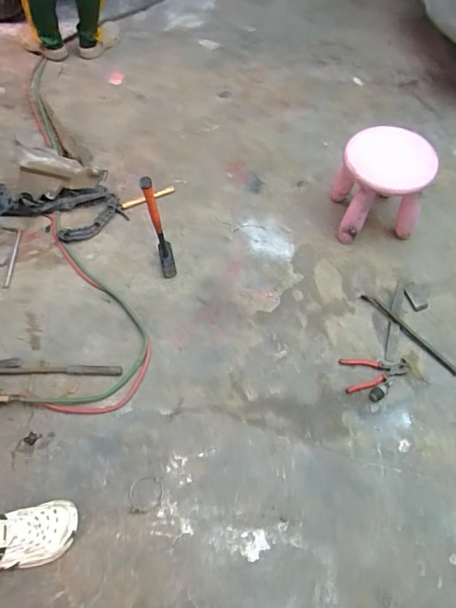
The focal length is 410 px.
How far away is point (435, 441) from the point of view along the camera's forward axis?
3.713 ft

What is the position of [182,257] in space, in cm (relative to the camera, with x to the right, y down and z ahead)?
(-15.5, -16.2, 141.8)

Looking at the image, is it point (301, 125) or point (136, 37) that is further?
point (136, 37)

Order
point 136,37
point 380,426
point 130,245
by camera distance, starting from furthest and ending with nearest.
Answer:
1. point 136,37
2. point 130,245
3. point 380,426

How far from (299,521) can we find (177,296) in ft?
2.402

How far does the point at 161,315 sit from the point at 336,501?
2.380 feet

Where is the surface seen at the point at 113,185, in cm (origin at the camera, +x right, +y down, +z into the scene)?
(-44.2, -45.7, 158.7)

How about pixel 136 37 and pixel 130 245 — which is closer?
pixel 130 245

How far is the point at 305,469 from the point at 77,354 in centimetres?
73.4

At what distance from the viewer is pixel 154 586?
0.976 meters

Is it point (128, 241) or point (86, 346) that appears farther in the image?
point (128, 241)

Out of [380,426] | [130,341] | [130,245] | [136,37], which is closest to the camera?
[380,426]

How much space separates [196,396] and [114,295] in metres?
0.441

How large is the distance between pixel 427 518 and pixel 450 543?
71 millimetres

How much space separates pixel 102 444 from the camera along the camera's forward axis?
1.124m

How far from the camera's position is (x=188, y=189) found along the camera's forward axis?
156.7cm

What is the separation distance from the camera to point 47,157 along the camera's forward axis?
4.621 ft

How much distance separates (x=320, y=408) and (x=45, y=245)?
1068 mm

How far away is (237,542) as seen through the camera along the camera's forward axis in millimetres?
1013

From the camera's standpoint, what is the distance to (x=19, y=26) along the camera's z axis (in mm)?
1926

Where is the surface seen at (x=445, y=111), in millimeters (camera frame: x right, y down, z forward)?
(950, -838, 1795)

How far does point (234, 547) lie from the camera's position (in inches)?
39.66

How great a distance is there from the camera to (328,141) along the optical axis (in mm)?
1741
